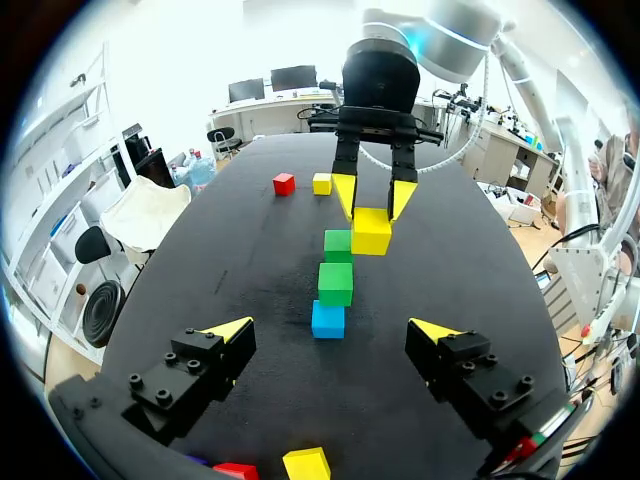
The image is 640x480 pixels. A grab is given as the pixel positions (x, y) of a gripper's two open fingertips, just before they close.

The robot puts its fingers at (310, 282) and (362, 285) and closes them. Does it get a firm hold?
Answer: Yes

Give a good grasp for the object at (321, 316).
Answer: [[303, 303], [362, 304]]

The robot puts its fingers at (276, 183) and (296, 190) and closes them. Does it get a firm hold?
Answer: Yes

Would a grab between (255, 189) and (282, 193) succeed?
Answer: No

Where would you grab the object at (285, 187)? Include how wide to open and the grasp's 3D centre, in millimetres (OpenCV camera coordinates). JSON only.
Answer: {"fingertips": [[270, 188], [298, 190]], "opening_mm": 63, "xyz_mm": [-89, -107, 393]}

